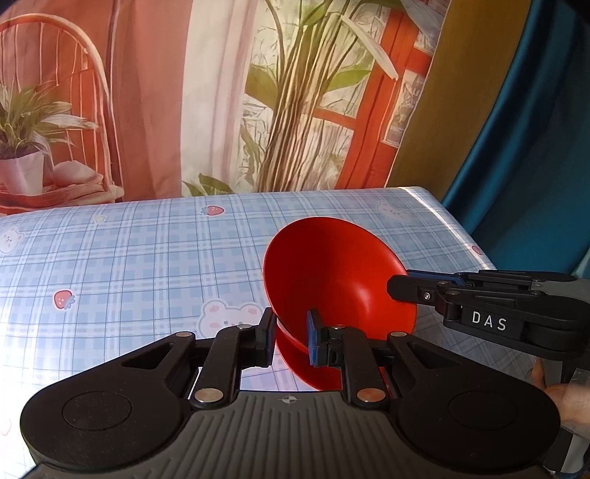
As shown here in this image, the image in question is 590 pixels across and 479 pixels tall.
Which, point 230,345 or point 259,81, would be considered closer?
point 230,345

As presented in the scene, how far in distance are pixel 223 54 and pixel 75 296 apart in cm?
36.6

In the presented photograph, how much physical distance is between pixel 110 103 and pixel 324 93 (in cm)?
33.9

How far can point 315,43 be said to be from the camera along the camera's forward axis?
0.32 metres

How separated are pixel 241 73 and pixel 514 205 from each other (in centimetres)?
54.7

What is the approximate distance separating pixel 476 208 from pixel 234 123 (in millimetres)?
598

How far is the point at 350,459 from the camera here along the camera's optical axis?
0.04 meters

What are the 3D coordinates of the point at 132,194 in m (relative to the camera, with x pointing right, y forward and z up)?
(-0.294, 0.450, 0.100)

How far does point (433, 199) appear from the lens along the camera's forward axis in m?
0.53

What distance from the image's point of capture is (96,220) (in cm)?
31.2

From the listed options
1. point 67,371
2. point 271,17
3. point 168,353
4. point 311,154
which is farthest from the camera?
point 311,154

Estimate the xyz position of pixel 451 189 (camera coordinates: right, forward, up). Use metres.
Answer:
(0.434, 0.634, 0.156)

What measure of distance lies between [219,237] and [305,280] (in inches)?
6.75

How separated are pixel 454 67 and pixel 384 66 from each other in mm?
213

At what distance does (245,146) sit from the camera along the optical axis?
43.9cm

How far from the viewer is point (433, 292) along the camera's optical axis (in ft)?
0.53

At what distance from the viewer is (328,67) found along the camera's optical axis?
35.6 cm

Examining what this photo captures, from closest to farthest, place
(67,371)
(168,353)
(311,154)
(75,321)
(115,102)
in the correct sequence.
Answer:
(168,353) → (67,371) → (75,321) → (115,102) → (311,154)

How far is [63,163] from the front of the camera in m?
0.34

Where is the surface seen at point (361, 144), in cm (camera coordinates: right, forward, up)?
(13.1, 46.5, 18.7)

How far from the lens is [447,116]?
0.49 m

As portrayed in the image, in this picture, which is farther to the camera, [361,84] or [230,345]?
[361,84]

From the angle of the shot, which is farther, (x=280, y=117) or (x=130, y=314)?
(x=280, y=117)
